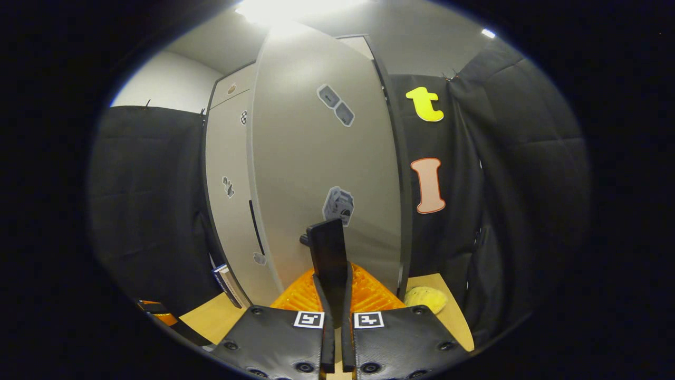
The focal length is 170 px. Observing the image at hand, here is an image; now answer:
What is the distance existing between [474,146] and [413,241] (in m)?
0.68

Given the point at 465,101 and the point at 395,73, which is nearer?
the point at 465,101

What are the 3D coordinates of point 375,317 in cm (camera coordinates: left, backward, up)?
(-1.8, -5.9, -6.7)

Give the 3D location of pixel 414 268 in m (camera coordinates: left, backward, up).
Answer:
(-0.425, -0.795, -0.470)

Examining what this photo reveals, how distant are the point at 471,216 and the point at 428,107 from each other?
71.1 cm

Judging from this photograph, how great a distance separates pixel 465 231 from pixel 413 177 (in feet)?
1.49

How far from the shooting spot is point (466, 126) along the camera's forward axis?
67.2 cm

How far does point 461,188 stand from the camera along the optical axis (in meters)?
0.72

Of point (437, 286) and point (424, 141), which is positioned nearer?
point (437, 286)

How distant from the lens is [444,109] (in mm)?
714

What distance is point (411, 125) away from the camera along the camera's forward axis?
755 millimetres

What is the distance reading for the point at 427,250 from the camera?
0.78m

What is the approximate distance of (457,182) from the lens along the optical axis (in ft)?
2.37

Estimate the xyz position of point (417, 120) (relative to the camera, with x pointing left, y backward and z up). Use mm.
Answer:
(-420, -747, 445)

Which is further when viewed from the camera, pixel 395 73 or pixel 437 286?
pixel 395 73

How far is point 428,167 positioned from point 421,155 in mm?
76

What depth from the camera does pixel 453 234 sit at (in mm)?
733

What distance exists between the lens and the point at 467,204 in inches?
27.62

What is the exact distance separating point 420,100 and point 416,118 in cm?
15.6

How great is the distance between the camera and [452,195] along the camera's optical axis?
2.409 ft

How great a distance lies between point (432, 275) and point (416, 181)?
56.5 cm
